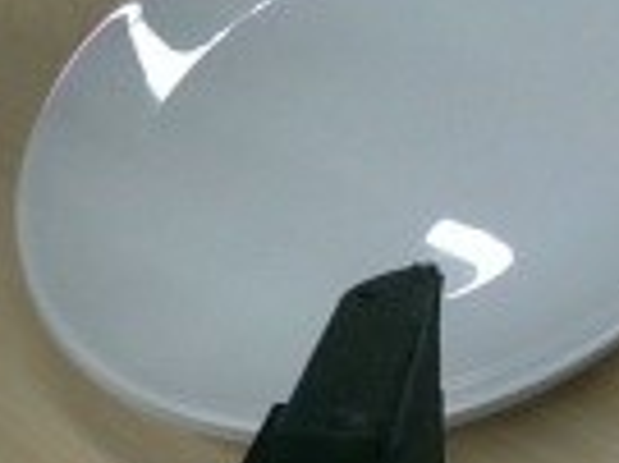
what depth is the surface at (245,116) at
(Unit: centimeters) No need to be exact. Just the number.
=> 30
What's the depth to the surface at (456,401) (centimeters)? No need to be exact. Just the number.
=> 20
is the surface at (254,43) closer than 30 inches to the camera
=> Yep.
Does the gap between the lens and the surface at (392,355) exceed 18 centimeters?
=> Nope.
